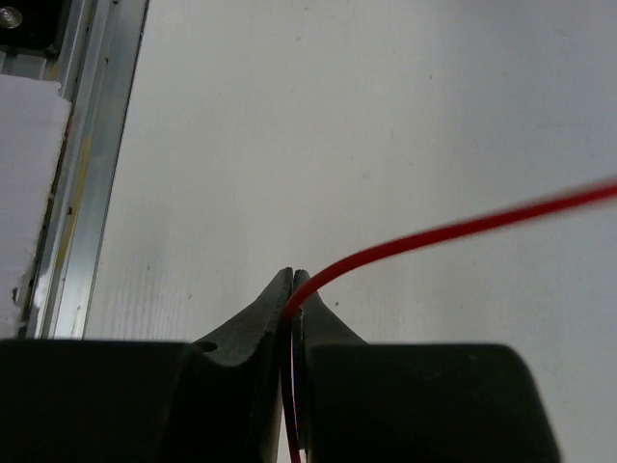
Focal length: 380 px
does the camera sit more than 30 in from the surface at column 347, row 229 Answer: No.
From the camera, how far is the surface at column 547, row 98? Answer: Approx. 0.372 m.
